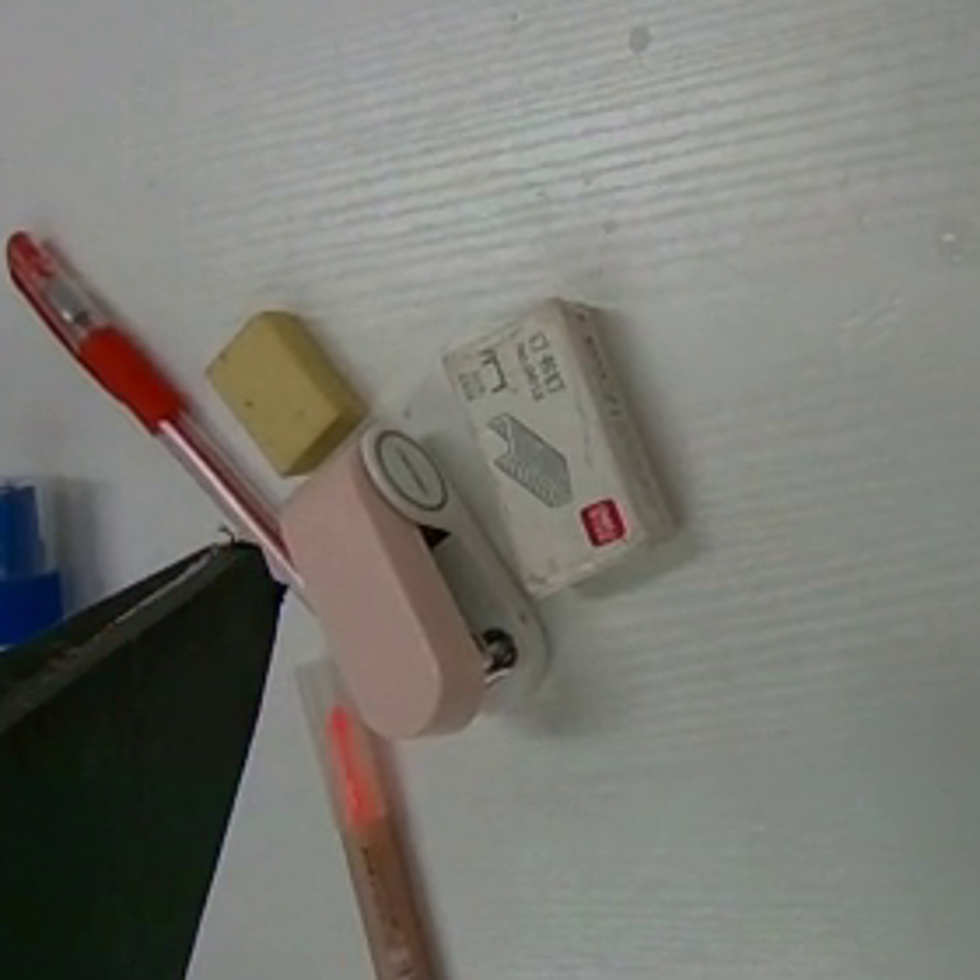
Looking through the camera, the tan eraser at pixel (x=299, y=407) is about 12.1 inches away.
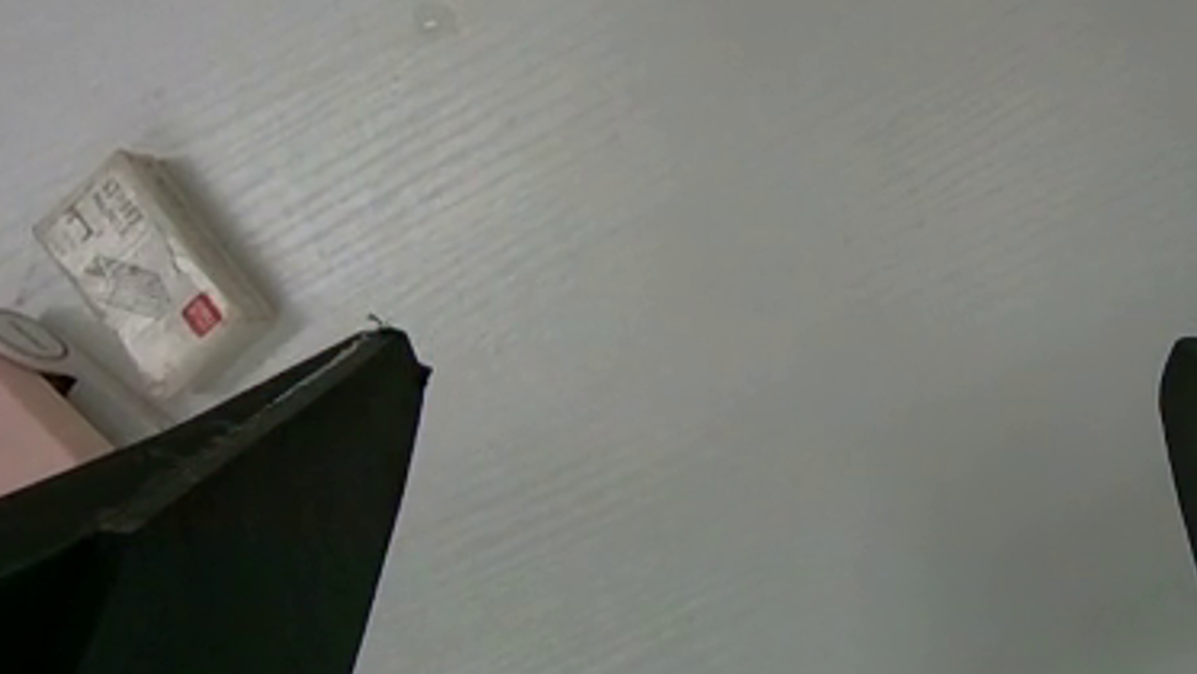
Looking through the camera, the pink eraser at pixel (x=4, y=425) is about 11.0 inches away.
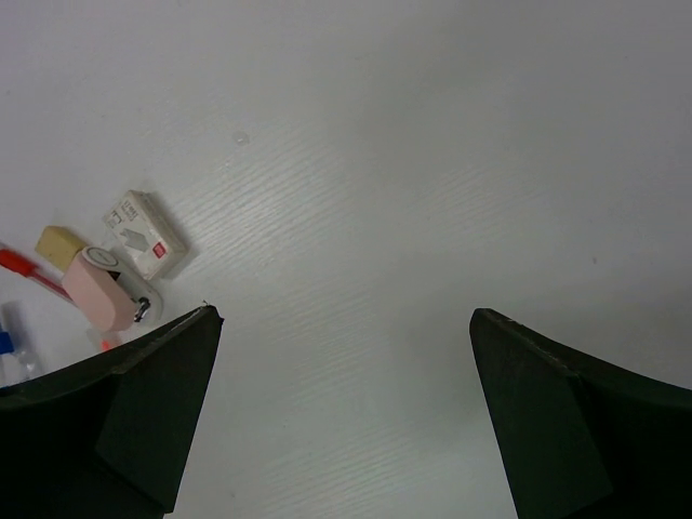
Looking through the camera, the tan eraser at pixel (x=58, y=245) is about 11.6 inches away.
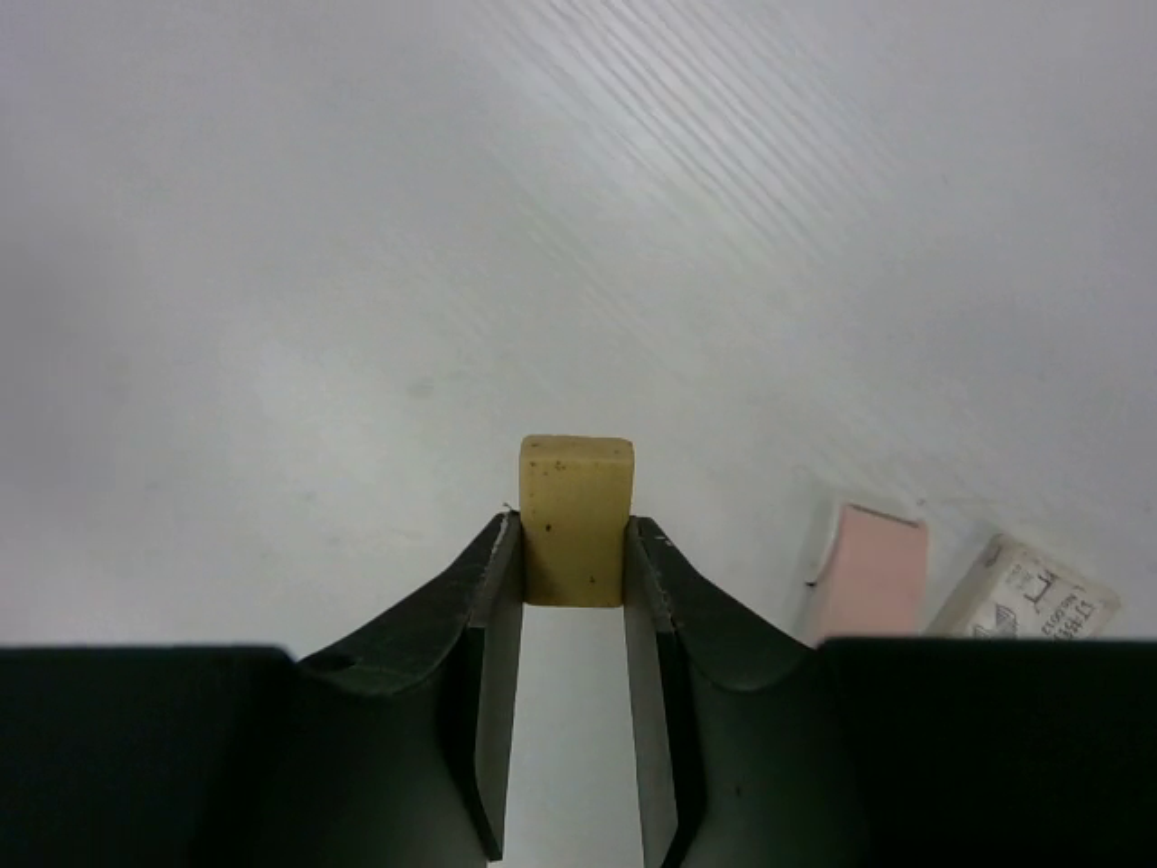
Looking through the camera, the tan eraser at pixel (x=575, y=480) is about 5.4 inches away.
